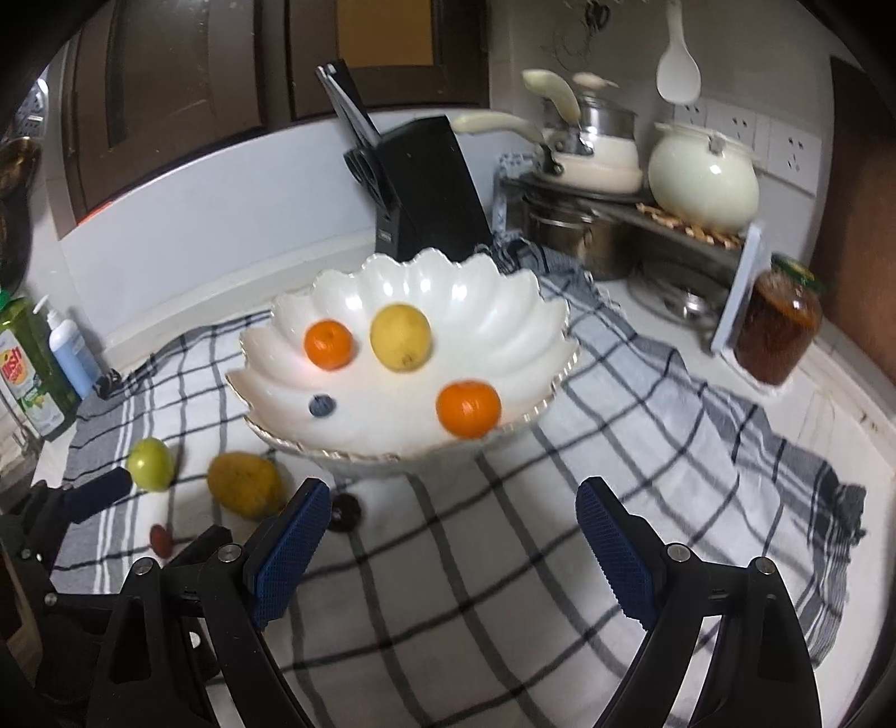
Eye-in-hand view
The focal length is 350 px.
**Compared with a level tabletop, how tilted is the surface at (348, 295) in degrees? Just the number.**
53

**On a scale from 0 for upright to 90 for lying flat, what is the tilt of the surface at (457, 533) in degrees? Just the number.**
90

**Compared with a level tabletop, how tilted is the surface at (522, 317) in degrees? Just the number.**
54

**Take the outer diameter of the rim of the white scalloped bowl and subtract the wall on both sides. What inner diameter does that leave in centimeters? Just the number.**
27.3

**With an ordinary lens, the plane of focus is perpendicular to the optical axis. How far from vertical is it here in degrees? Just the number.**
39

